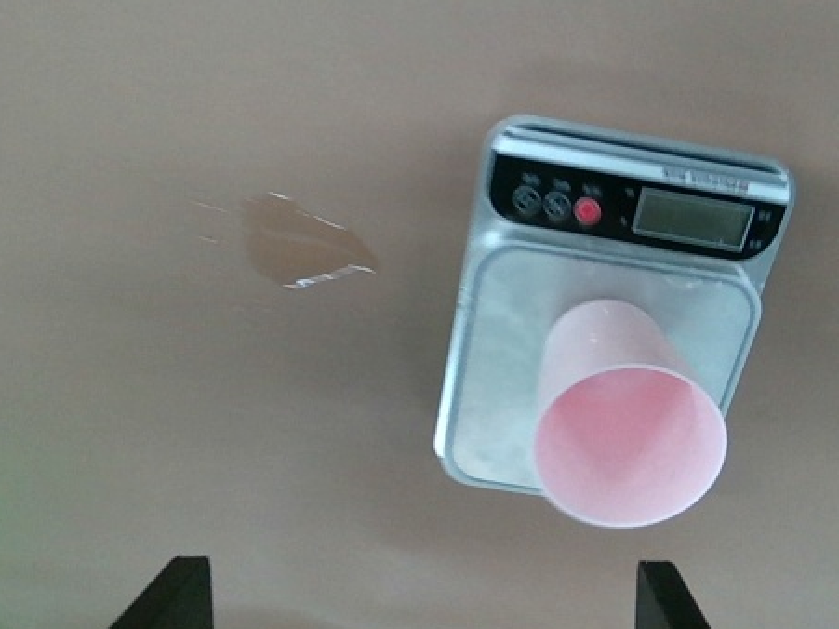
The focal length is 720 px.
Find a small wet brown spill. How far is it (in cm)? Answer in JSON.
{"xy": [300, 250], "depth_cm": 38.0}
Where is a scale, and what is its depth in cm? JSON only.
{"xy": [588, 213], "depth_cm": 34.4}
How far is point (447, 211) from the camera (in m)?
0.367
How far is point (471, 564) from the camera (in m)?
0.474
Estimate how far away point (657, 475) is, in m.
0.305
